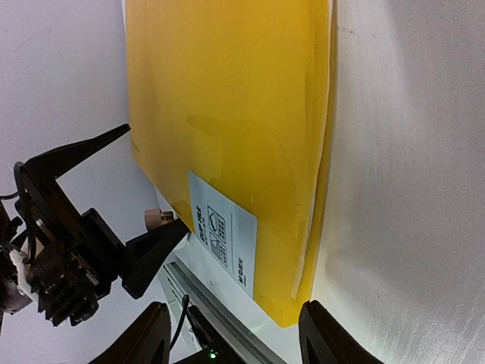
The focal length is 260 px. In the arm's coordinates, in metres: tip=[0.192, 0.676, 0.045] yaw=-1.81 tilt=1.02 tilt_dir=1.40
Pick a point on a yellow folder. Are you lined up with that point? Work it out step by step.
Yellow folder: at (231, 87)
Going straight down, the gripper lands at: (297, 279)
Error right in the picture: about -0.056 m
Error up in the picture: about 0.072 m
Picture right, in the arm's axes = (cos(yaw), sin(yaw)) = (cos(-1.81), sin(-1.81)) = (-0.237, -0.972)
Picture up, in the arm's axes = (-sin(yaw), cos(yaw)) = (0.972, -0.237)
Move = error right * picture right + error up * picture up = -0.056 * (-0.237, -0.972) + 0.072 * (0.972, -0.237) = (0.083, 0.037) m
Goal = tip + move = (0.192, 0.676) + (0.083, 0.037) = (0.275, 0.713) m
Length of the move = sqrt(0.083^2 + 0.037^2) = 0.091 m
Lined up (within 0.02 m)? 0.091 >= 0.02, so no
